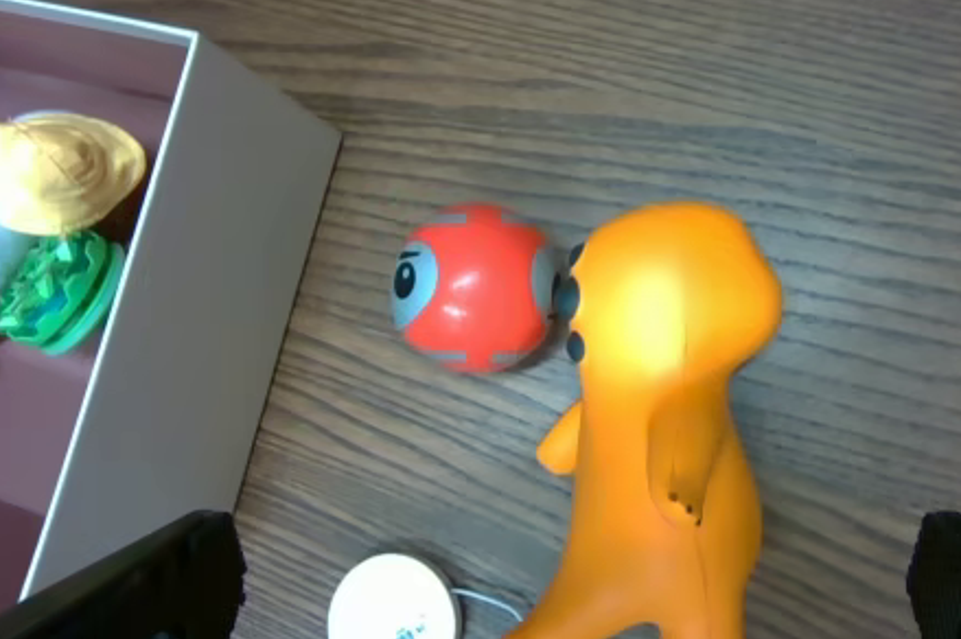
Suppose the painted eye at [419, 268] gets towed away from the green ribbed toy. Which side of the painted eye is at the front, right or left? right
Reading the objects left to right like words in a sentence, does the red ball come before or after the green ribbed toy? after
